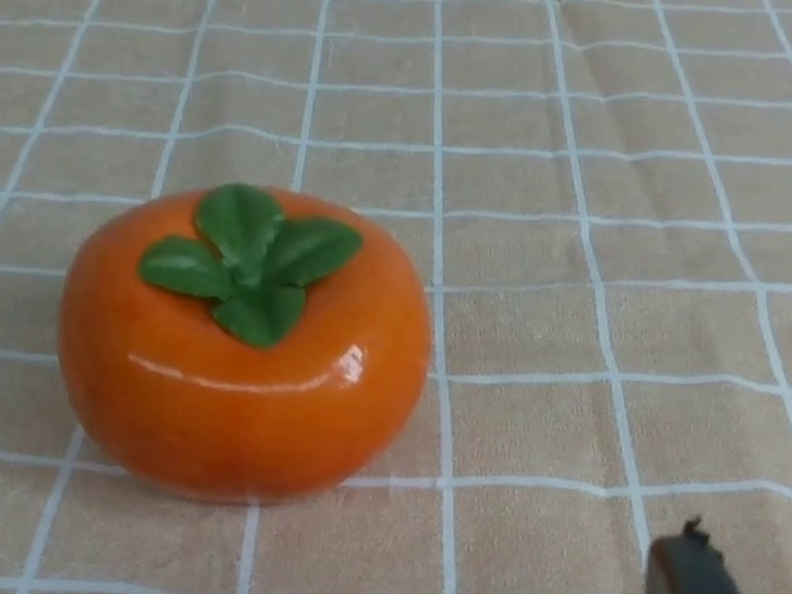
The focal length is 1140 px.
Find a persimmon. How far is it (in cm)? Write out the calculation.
Location: (243, 297)
Opposite edges: (59, 318), (427, 371)
Size in the image = √((427 - 59)² + (371 - 318)²) = 372 px
Actual size ≈ 8.6 cm
Depth = focal length · actual size / size in the image = 1140 · 8.6 / 372 = 26.4 cm
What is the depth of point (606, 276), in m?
0.359
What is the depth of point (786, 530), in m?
0.284
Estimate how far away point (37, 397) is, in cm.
31.2
